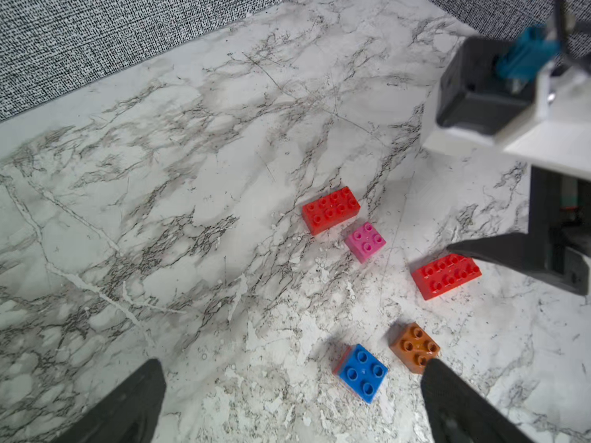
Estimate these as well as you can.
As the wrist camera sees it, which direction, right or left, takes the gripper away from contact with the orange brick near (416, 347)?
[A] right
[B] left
B
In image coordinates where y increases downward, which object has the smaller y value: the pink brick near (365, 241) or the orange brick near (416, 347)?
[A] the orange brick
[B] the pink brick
B
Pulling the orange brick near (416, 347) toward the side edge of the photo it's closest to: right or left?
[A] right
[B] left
A
